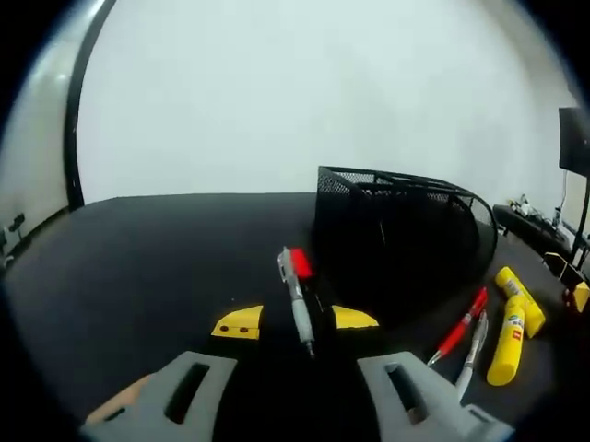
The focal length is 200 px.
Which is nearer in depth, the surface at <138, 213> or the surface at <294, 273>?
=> the surface at <294, 273>
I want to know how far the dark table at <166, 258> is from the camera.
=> 18.9 centimetres
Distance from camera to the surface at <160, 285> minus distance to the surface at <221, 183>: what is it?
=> -29.7 centimetres
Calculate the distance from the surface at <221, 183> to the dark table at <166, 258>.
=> 29.1 centimetres
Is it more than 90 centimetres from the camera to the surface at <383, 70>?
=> no
